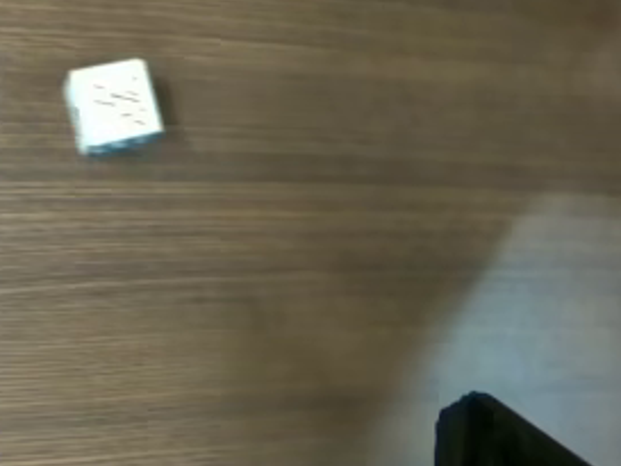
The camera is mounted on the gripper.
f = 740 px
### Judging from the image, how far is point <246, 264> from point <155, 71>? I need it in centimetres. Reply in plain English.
The straight-line distance between point <246, 264> and point <155, 71> is 9.5 cm.

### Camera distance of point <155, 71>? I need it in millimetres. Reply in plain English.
Looking through the camera, point <155, 71> is about 317 mm away.

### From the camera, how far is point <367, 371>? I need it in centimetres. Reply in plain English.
In camera coordinates, point <367, 371> has a depth of 35.1 cm.

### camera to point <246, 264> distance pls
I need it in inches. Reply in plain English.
Along the camera's viewing axis, point <246, 264> is 13.0 in out.

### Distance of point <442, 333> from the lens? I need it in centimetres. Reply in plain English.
Point <442, 333> sits 36.8 cm from the camera.

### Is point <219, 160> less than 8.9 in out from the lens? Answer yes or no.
no

